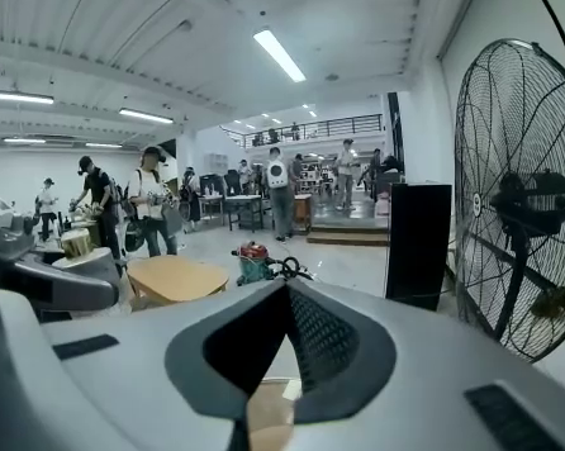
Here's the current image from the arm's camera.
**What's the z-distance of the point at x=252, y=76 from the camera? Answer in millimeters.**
The depth is 2657mm.

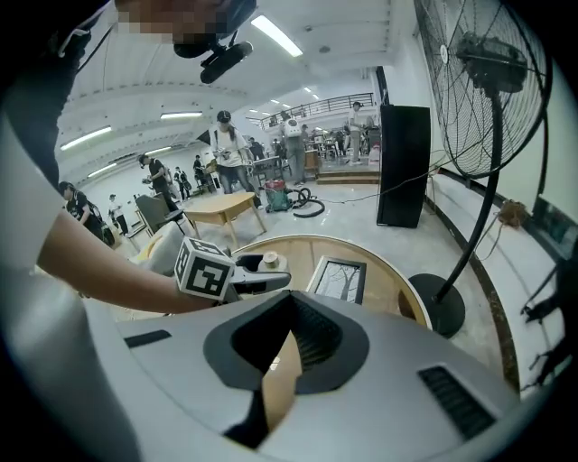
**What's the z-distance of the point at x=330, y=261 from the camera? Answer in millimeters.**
The depth is 349mm.

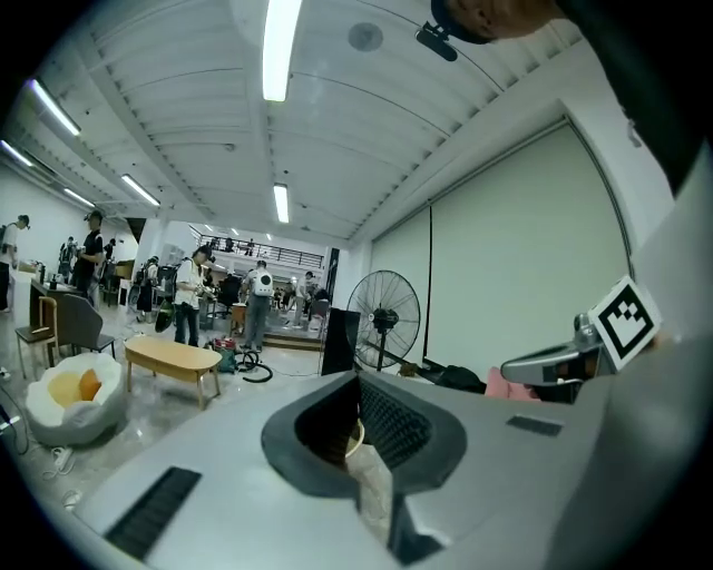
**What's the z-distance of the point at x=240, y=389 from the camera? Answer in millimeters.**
The depth is 1558mm.

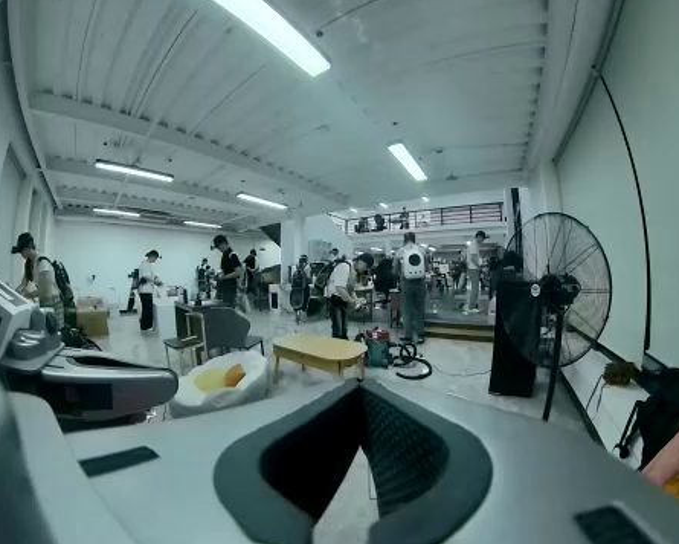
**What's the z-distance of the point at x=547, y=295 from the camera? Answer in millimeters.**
The depth is 951mm.

